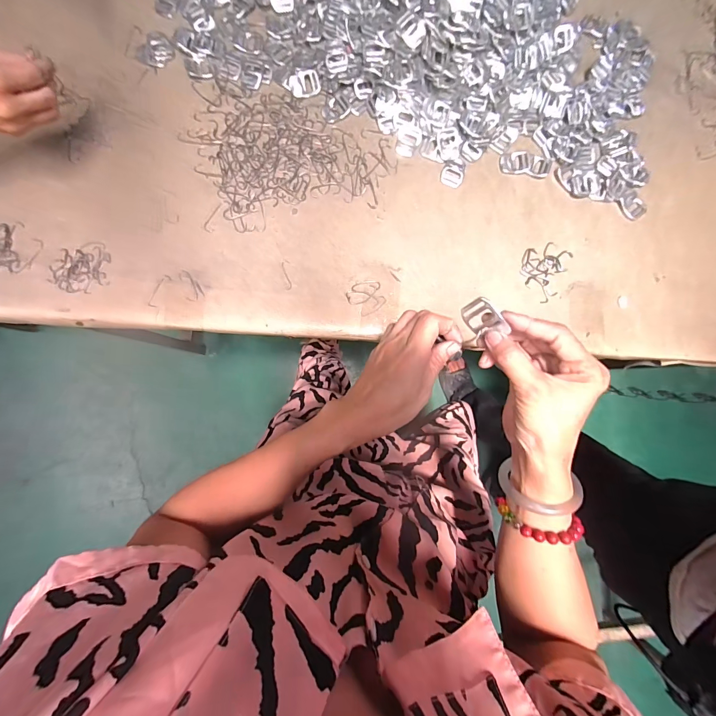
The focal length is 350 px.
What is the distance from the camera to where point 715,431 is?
1.112m

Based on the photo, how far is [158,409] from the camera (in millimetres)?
1175

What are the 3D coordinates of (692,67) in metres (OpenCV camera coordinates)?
(0.479, -0.416, 0.500)

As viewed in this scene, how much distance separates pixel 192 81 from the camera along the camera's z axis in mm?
460

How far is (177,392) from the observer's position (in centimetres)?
118.1

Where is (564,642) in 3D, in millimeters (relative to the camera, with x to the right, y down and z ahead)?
(175, 241, 296)

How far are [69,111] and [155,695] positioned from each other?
61.7cm

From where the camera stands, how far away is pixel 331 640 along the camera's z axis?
202 mm

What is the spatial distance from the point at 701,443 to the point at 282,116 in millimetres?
1540

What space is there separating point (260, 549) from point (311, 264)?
323 millimetres

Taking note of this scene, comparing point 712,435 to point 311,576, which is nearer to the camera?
point 311,576

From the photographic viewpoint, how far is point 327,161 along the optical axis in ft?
1.514

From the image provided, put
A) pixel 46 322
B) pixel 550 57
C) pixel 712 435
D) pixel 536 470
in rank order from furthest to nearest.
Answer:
pixel 712 435 → pixel 550 57 → pixel 46 322 → pixel 536 470

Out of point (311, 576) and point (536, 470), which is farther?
point (536, 470)

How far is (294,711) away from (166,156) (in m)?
0.559

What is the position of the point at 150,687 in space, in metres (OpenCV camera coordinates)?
(-0.085, 0.135, 0.143)

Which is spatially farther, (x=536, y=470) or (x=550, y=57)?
(x=550, y=57)

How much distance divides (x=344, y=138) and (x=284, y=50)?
14.6cm

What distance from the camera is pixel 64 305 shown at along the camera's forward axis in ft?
1.396

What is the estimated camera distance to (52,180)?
1.448 ft

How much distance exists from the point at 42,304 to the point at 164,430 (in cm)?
86.0

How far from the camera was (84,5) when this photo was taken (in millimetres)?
464

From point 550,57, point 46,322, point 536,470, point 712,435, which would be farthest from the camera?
point 712,435
